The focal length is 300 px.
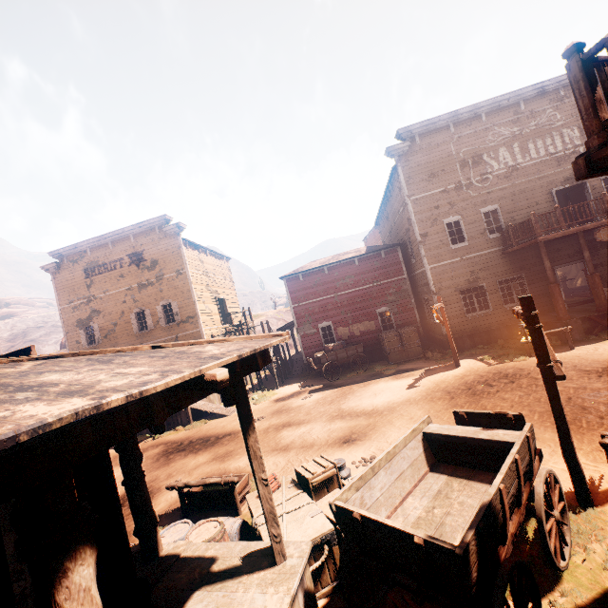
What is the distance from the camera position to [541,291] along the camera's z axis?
16.2 m

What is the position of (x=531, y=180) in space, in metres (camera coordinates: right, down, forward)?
(12.23, -6.67, 16.34)

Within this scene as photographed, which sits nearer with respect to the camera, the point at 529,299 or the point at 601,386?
the point at 529,299

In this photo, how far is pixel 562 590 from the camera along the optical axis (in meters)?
3.65

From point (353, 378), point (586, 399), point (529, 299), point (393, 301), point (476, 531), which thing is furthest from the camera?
point (393, 301)

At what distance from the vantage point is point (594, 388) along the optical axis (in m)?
8.59

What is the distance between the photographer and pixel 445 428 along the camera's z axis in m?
5.14

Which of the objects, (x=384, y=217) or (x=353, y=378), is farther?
(x=384, y=217)

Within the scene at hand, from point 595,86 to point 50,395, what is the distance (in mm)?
5372

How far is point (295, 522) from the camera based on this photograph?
189 inches

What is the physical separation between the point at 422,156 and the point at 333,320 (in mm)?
11099

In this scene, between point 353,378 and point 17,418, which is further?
point 353,378

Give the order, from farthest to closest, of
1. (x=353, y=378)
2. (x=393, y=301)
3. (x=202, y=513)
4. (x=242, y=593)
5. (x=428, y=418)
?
(x=393, y=301), (x=353, y=378), (x=202, y=513), (x=428, y=418), (x=242, y=593)

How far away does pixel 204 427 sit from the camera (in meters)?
14.9

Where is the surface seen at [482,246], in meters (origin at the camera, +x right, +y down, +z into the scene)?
(9.75, -3.15, 16.64)

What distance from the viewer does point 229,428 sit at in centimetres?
1372

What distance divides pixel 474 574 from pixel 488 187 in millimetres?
18573

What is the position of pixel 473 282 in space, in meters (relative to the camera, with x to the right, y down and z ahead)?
(9.31, -1.17, 16.69)

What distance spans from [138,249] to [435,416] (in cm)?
2029

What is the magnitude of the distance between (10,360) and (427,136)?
1994 centimetres

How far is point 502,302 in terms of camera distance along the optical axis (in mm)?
16453

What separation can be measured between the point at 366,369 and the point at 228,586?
15.3 metres

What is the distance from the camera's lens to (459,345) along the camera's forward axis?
16.8 m
